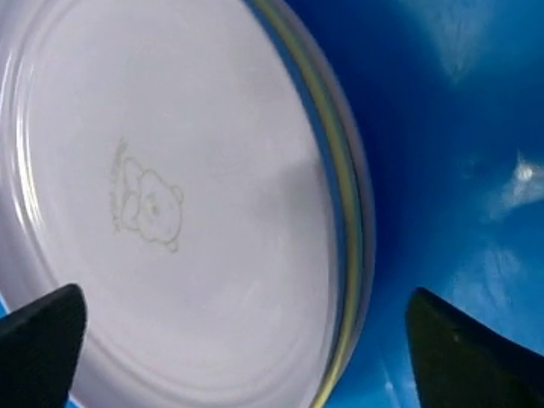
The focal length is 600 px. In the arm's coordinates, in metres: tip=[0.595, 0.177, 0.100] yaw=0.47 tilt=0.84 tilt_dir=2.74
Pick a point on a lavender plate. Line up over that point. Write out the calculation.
Lavender plate: at (148, 183)
Where the gripper would land: (327, 257)
Error right in the picture ≈ -0.083 m
Error up in the picture ≈ 0.012 m
Picture right, in the arm's axes = (cos(yaw), sin(yaw)) = (cos(0.47), sin(0.47)) = (0.892, 0.453)
Picture up, in the arm's axes = (-sin(yaw), cos(yaw)) = (-0.453, 0.892)
Move = error right × picture right + error up × picture up = -0.083 × (0.892, 0.453) + 0.012 × (-0.453, 0.892) = (-0.079, -0.027) m
New position = tip + move = (0.595, 0.177) + (-0.079, -0.027) = (0.516, 0.150) m
Distance to move = √((-0.079)² + (-0.027)²) = 0.083 m
Lined up already (within 0.02 m)? 0.083 ≥ 0.02, so no
